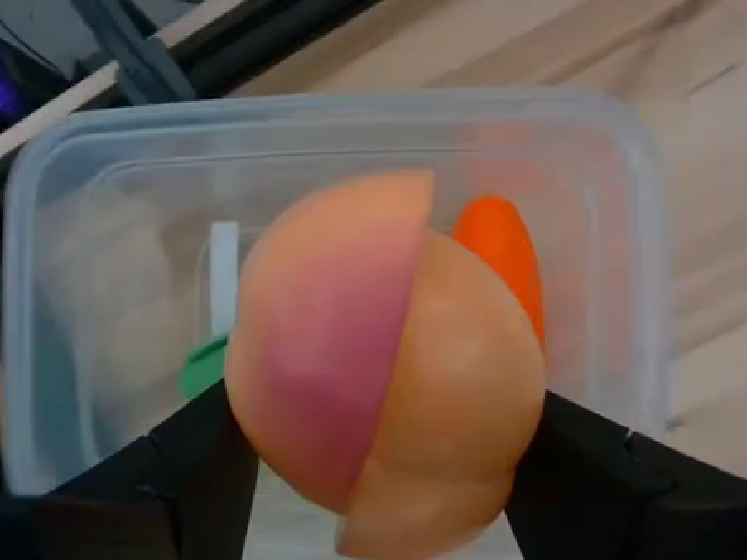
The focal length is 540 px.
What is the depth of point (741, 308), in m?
0.198
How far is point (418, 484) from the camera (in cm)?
7.7
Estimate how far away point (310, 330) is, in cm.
7.5
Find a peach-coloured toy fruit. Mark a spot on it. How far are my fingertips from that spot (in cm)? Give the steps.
Where the fingertips would meet: at (372, 397), depth ≈ 11.0 cm
Peach-coloured toy fruit: at (383, 366), depth ≈ 7.3 cm
Ahead = object depth - fingertip depth = 7.3 - 11.0 = -3.7 cm
Right of the fingertips ≈ -0.2 cm
Down from the fingertips ≈ -1.0 cm
Straight-line distance = √(ahead² + right² + down²) = √((-3.7)² + (-0.2)² + (-1.0)²) = 3.8 cm
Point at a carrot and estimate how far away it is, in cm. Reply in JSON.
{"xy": [491, 231], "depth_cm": 18.6}
